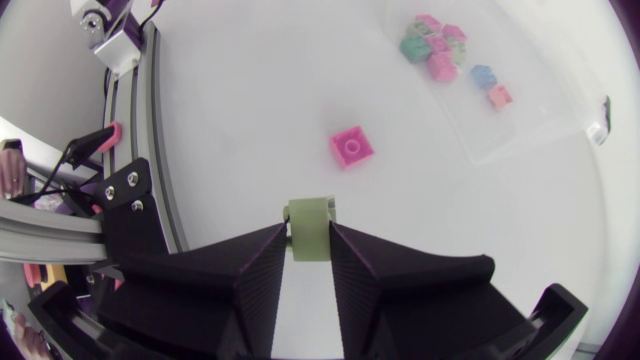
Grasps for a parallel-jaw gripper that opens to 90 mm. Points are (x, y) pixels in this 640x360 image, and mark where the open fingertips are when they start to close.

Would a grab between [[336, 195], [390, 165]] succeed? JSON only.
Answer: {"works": false, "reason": "misses"}

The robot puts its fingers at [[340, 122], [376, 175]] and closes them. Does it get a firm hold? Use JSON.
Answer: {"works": true}

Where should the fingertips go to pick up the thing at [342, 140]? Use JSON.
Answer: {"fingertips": [[325, 164], [372, 141]]}

